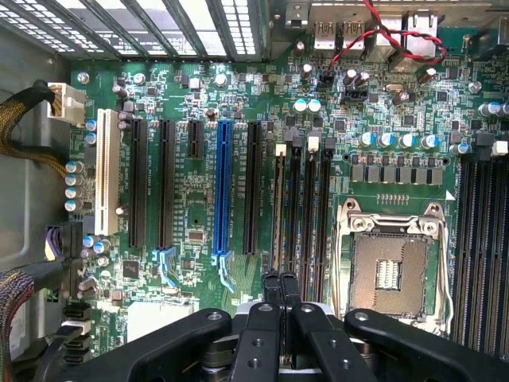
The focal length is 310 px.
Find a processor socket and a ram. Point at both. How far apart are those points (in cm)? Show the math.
Processor socket: pixel (394, 267), depth ≈ 21.3 cm
Ram: pixel (280, 200), depth ≈ 21.4 cm
Offset in the image plane ≈ 9.0 cm
Depth offset = 21.4 - 21.3 = 0.1 cm
Distance = sqrt(offset in the image plane^2 + depth offset^2) = sqrt(9.0^2 + 0.1^2) = 9.0 cm
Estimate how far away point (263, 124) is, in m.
0.217
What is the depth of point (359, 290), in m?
0.214
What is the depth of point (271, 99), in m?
0.216
